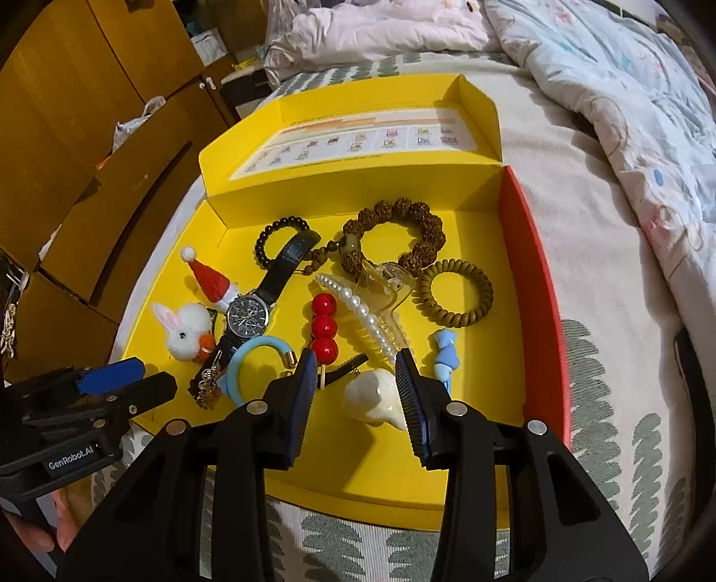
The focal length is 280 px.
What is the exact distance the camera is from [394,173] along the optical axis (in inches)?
9.28

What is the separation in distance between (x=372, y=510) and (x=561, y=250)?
25.1 cm

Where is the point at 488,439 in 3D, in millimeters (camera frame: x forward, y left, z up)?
(62, -37, -42)

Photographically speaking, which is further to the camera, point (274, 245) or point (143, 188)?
point (143, 188)

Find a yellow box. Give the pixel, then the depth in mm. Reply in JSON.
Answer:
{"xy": [488, 380], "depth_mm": 160}

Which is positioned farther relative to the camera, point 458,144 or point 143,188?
point 143,188

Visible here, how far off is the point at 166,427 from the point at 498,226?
0.27 meters

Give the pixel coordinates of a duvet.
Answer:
[627,90]

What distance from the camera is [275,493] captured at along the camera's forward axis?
0.11 m

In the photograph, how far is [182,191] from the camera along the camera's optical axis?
98.1 cm

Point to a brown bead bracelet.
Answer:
[394, 237]

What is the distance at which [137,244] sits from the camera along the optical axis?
79.3 cm

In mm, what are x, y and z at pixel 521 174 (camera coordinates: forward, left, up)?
(251, -188, 127)

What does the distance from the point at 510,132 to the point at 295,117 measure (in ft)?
1.19

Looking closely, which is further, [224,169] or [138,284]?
[138,284]

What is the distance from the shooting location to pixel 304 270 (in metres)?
0.25

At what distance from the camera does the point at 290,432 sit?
0.239ft

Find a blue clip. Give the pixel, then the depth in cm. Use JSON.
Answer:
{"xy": [443, 354], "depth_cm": 16.6}

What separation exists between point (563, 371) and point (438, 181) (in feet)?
0.62

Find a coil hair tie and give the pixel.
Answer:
(457, 293)

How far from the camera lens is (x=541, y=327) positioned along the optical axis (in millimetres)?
136

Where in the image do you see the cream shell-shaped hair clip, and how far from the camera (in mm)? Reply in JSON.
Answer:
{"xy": [376, 399], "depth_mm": 142}

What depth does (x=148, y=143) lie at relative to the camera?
718mm
